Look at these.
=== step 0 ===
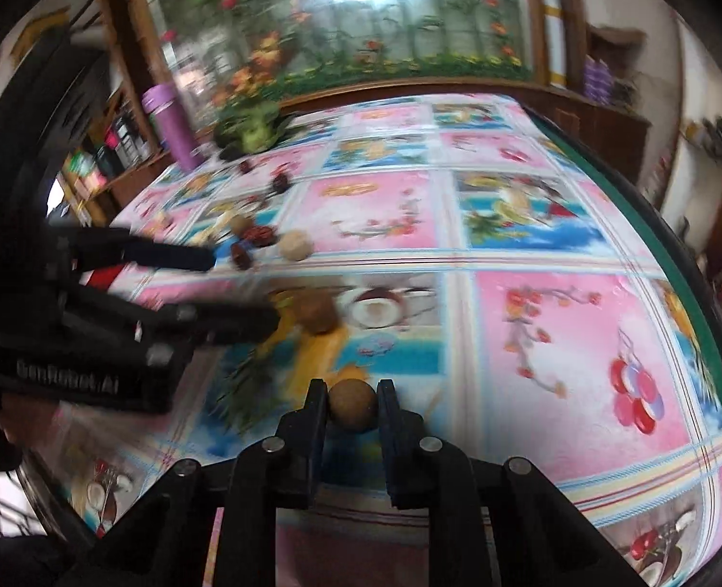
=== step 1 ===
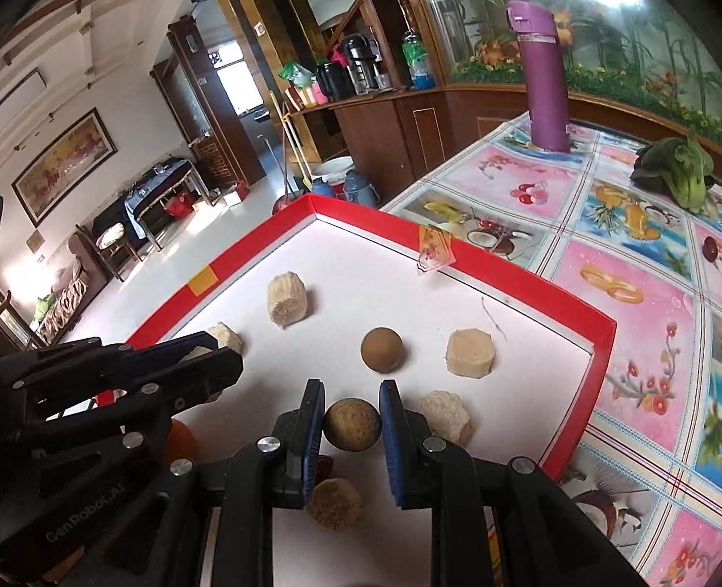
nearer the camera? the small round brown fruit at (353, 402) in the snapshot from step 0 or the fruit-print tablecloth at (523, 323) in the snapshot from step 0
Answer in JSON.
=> {"result": "small round brown fruit"}
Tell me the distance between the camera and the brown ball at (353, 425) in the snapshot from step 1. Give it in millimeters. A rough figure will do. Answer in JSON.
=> {"result_mm": 105}
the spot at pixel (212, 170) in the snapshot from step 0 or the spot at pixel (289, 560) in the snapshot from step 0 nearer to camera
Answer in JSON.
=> {"result": "spot at pixel (289, 560) in the snapshot from step 0"}
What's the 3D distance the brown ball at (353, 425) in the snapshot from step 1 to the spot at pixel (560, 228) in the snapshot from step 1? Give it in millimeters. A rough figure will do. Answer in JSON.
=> {"result_mm": 224}
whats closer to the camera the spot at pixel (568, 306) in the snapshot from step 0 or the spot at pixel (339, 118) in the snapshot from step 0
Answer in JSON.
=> {"result": "spot at pixel (568, 306) in the snapshot from step 0"}
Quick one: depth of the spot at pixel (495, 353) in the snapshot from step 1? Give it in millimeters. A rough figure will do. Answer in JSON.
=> {"result_mm": 142}
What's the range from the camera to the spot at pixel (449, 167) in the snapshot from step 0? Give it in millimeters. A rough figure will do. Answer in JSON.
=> {"result_mm": 279}
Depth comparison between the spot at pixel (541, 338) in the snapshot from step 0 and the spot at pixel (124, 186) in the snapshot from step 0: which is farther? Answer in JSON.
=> {"result": "spot at pixel (124, 186) in the snapshot from step 0"}
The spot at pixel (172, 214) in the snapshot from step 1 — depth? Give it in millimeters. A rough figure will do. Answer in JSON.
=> {"result_mm": 3308}
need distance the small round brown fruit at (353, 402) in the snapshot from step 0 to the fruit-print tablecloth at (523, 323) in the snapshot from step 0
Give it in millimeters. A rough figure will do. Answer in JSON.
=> {"result_mm": 100}
